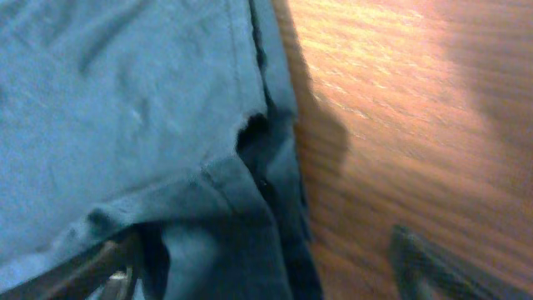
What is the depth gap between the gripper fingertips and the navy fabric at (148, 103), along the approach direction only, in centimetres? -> Around 6.6 cm
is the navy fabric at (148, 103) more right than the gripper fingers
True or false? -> False
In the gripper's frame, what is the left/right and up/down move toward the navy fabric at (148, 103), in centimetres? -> 6.1 cm left and 3.4 cm up
